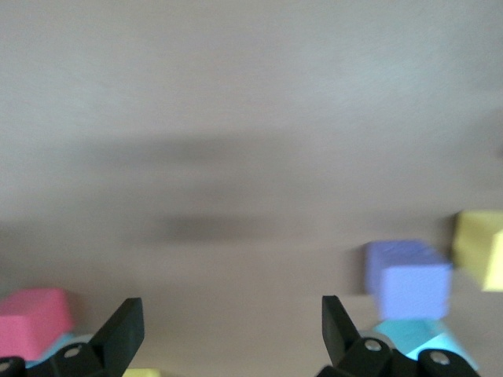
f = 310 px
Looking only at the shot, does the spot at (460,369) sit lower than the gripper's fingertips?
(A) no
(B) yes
B
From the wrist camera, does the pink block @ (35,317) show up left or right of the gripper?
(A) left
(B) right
A
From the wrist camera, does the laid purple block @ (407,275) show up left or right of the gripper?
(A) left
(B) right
B
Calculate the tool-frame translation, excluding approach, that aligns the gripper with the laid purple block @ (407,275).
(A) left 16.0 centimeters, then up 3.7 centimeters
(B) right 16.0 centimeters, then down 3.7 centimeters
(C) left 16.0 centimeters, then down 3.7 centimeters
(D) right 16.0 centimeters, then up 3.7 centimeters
B
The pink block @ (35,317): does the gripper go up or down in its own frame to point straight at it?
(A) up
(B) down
B
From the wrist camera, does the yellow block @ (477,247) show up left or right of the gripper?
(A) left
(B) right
B
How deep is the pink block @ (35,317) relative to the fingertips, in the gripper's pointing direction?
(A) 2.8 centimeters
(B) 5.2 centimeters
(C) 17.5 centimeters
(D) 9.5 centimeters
C
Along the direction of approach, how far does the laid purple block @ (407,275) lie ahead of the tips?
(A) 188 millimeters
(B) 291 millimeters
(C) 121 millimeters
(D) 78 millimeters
C
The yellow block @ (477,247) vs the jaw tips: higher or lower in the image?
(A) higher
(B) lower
A
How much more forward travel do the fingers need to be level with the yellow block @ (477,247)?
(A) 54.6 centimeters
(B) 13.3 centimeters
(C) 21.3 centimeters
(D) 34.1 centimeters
B
